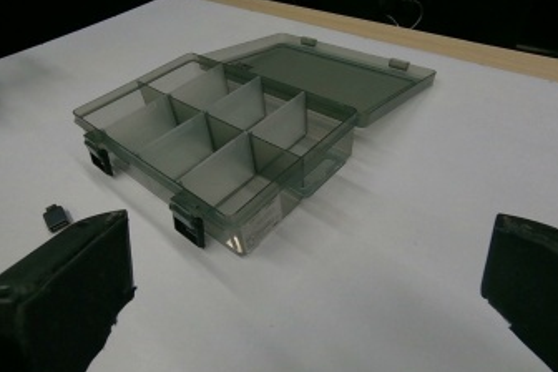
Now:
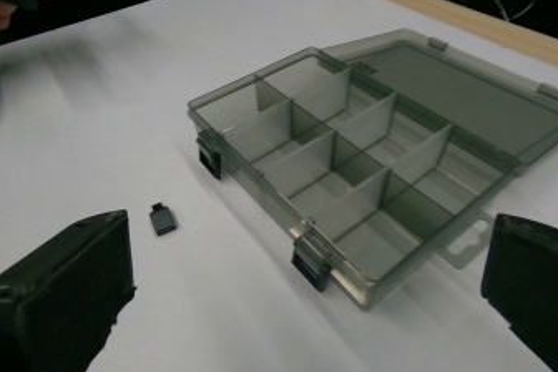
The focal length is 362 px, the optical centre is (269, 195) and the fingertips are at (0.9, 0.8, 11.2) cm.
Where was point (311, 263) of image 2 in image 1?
[185, 220]
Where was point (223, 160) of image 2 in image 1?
[111, 156]
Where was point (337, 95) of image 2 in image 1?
[215, 88]
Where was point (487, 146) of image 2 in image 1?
[332, 103]
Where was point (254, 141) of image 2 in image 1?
[140, 136]
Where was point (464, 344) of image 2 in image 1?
[328, 265]
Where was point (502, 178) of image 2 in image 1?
[340, 125]
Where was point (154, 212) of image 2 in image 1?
[47, 212]
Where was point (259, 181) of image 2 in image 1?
[138, 163]
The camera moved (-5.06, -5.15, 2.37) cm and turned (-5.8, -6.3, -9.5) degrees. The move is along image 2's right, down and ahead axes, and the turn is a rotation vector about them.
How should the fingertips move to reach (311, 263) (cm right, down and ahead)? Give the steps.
In image 1: (185, 220)
Lens distortion: small
Corrected for the turn = (185, 220) rotated by (5.8, 6.3, 9.5) degrees = (226, 173)
Shift in y = 173 - 263 = -90 px
Pixels from centre = 173 - 195 = -22 px
Depth = (focal length * move down - pixels from centre * move ahead) / shift = (362 * (-5.15) - (-22) * 2.37) / (-90) = (-1864.3 - (-52.14)) / (-90) = -1812.16 / (-90) = 20.1 cm
Right of the camera = (x - centre x) * depth / focal length = (311 - 269) * 20.1 / 362 = 2.3 cm
Down from the camera = (y - centre y) * depth / focal length = (263 - 195) * 20.1 / 362 = 3.8 cm
Offset = (right, down, depth) - fingertips = (2.3, 3.8, 20.1) - (0.9, 0.8, 11.2) = (1.4, 3.0, 8.9) cm
Between the fingers? no
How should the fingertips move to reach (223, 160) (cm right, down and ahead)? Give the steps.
In image 1: (111, 156)
Lens distortion: small
Corrected for the turn = (111, 156) rotated by (5.8, 6.3, 9.5) degrees = (165, 99)
Shift in y = 99 - 160 = -61 px
Pixels from centre = 99 - 195 = -96 px
Depth = (focal length * move down - pixels from centre * move ahead) / shift = (362 * (-5.15) - (-96) * 2.37) / (-61) = (-1864.3 - (-227.52)) / (-61) = -1636.78 / (-61) = 26.8 cm
Right of the camera = (x - centre x) * depth / focal length = (223 - 269) * 26.8 / 362 = -3.4 cm
Down from the camera = (y - centre y) * depth / focal length = (160 - 195) * 26.8 / 362 = -2.6 cm
Offset = (right, down, depth) - fingertips = (-3.4, -2.6, 26.8) - (0.9, 0.8, 11.2) = (-4.3, -3.4, 15.6) cm
Between the fingers? no
